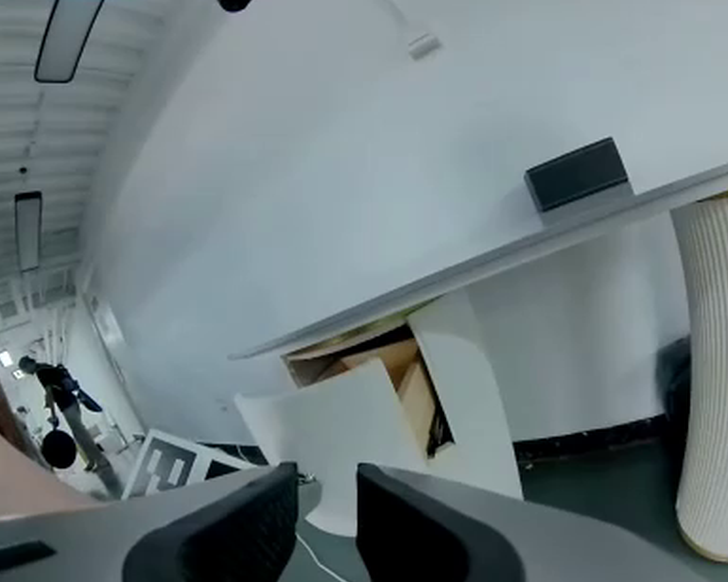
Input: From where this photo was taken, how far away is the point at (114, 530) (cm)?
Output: It's roughly 4.0 centimeters from the lens.
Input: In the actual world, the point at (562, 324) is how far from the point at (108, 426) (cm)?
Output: Roughly 549.4 centimeters.
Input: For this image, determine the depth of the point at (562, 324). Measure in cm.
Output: The depth is 72.1 centimeters.
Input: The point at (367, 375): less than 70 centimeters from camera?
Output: Yes.
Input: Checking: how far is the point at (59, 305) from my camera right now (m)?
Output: It's roughly 2.673 meters from the lens.
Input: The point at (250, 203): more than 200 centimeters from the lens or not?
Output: No.
